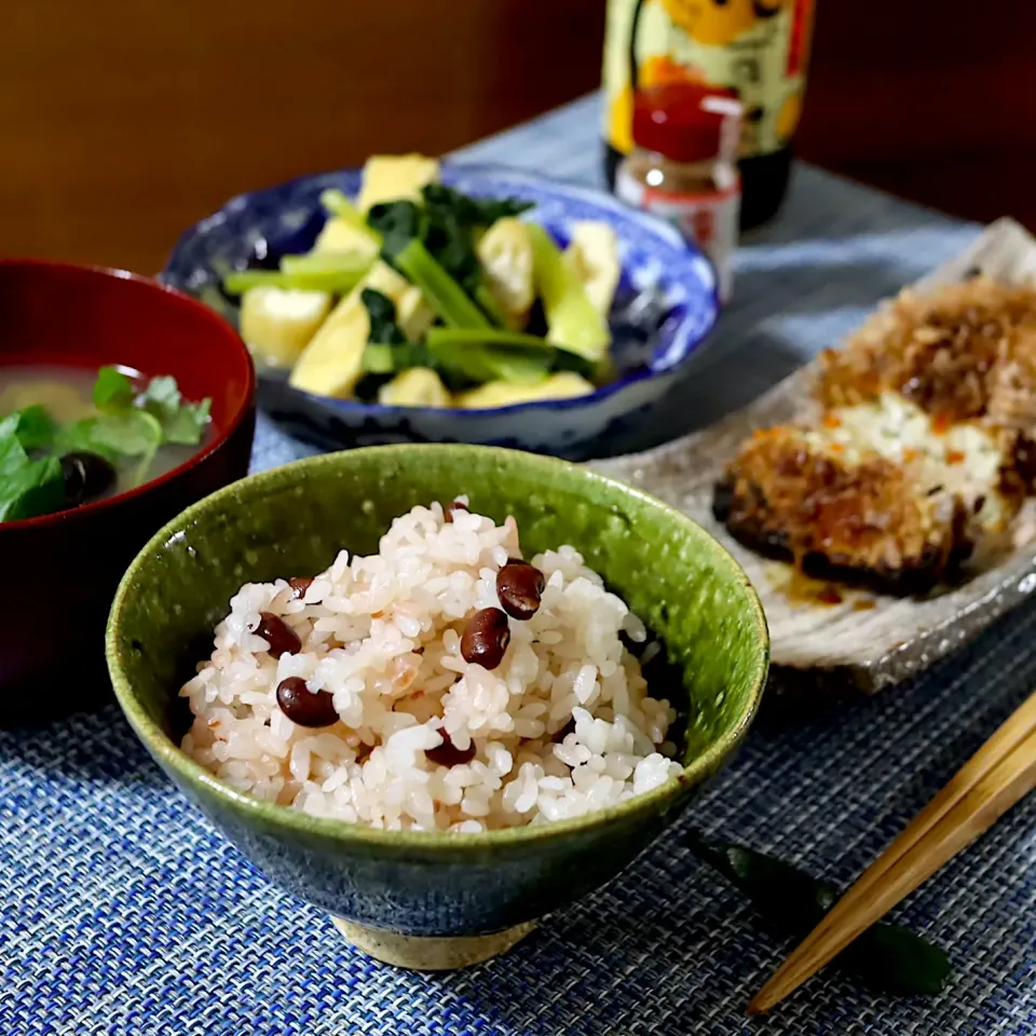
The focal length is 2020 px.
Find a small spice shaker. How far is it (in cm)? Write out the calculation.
Pixel: (689, 167)
Endpoints: (665, 83), (723, 299)
Size in pixels = √((723 − 665)² + (299 − 83)²) = 224 px
Actual size ≈ 7.1 cm
Depth = focal length × actual size / size in pixels = 2020 × 7.1 / 224 = 64.0 cm
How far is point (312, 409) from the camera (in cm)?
53.4
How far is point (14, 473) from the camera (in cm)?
43.2
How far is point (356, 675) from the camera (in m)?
0.389
